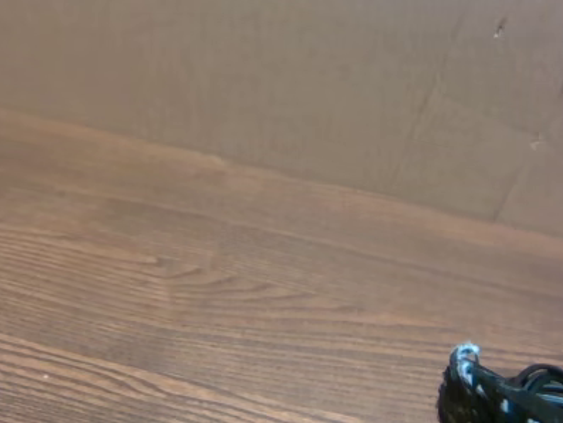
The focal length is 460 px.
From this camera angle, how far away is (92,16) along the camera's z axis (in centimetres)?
54.8

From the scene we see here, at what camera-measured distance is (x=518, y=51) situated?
1.844 ft

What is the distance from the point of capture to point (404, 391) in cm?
34.0

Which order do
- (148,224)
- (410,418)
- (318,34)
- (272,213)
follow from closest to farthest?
(410,418) → (148,224) → (272,213) → (318,34)

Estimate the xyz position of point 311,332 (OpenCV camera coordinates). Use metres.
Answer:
(0.022, 0.095, 0.367)

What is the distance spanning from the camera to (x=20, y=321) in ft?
0.980

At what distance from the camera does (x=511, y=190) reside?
2.101 ft

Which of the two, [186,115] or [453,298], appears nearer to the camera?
[453,298]

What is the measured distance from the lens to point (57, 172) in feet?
1.585

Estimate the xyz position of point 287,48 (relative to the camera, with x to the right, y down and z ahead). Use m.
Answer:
(0.005, -0.196, 0.563)

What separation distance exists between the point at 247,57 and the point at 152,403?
1.401 ft

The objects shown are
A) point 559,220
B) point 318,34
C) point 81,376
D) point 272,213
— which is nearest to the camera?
point 81,376

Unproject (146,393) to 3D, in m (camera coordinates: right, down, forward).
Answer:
(-0.085, 0.114, 0.279)

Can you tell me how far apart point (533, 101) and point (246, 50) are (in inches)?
13.74

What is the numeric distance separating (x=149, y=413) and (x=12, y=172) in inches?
12.89

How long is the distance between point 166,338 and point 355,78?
1.305ft

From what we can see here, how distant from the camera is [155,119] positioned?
1.989 ft

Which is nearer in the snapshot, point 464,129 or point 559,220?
point 464,129

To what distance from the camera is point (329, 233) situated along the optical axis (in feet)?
1.678

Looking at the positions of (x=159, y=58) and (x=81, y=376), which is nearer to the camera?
(x=81, y=376)

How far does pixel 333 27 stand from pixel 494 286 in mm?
334

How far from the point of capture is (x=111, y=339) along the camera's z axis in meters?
0.307

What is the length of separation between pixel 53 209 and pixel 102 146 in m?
0.163
